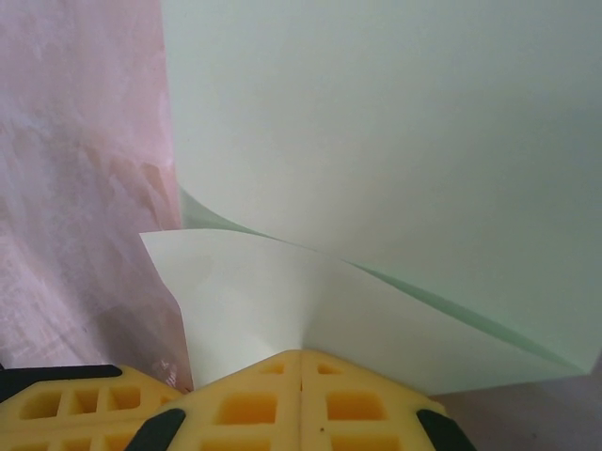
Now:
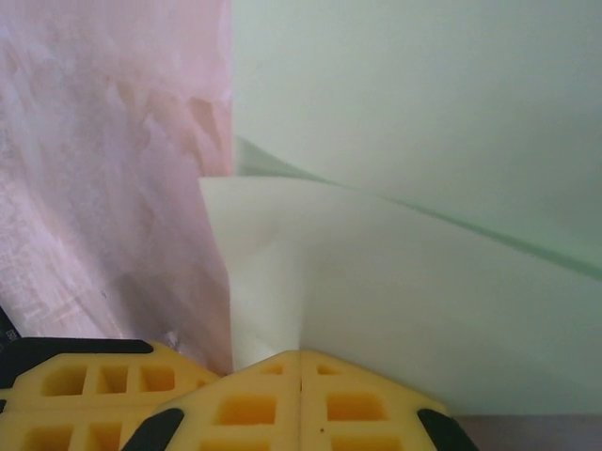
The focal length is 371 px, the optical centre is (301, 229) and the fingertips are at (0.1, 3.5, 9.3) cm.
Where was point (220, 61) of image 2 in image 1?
[162, 136]
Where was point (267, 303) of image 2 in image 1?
[214, 328]
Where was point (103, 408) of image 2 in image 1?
[76, 426]
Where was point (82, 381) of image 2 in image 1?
[57, 405]
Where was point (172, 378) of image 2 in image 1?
[138, 396]
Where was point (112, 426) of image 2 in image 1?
[83, 441]
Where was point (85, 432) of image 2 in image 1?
[58, 448]
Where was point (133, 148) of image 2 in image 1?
[101, 201]
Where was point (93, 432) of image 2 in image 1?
[66, 447]
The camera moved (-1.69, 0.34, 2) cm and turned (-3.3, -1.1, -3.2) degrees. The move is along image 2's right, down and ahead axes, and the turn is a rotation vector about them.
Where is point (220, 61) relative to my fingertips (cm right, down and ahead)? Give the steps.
Same point in image 1: (162, 136)
Lens distortion: small
Corrected for the turn = (162, 136) rotated by (3.3, 1.1, 3.2) degrees = (174, 106)
Disparity in x = 174 − 220 = -46 px
Pixels from centre = 174 − 301 = -127 px
Depth = (focal length × move right − pixels from centre × move ahead) ÷ disparity = (371 × (-1.69) − (-127) × 2) ÷ (-46) = (-626.99 − (-254)) ÷ (-46) = -372.99 ÷ (-46) = 8.1 cm
Right of the camera = (x − centre x) × depth ÷ focal length = (220 − 301) × 8.1 ÷ 371 = -1.8 cm
Down from the camera = (y − centre y) × depth ÷ focal length = (61 − 229) × 8.1 ÷ 371 = -3.7 cm
Offset = (right, down, depth) − fingertips = (-1.8, -3.7, 8.1) − (0.1, 3.5, 9.3) = (-1.9, -7.2, -1.2) cm
Is that point where the fingertips would close? no
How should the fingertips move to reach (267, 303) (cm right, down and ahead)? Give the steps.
Same point in image 1: (214, 328)
Lens distortion: small
Corrected for the turn = (214, 328) rotated by (3.3, 1.1, 3.2) degrees = (218, 300)
Disparity in x = 218 − 267 = -49 px
Pixels from centre = 218 − 301 = -83 px
Depth = (focal length × move right − pixels from centre × move ahead) ÷ disparity = (371 × (-1.69) − (-83) × 2) ÷ (-49) = (-626.99 − (-166)) ÷ (-49) = -460.99 ÷ (-49) = 9.4 cm
Right of the camera = (x − centre x) × depth ÷ focal length = (267 − 301) × 9.4 ÷ 371 = -0.9 cm
Down from the camera = (y − centre y) × depth ÷ focal length = (303 − 229) × 9.4 ÷ 371 = 1.9 cm
Offset = (right, down, depth) − fingertips = (-0.9, 1.9, 9.4) − (0.1, 3.5, 9.3) = (-1.0, -1.6, 0.1) cm
Is that point where the fingertips would close? maybe
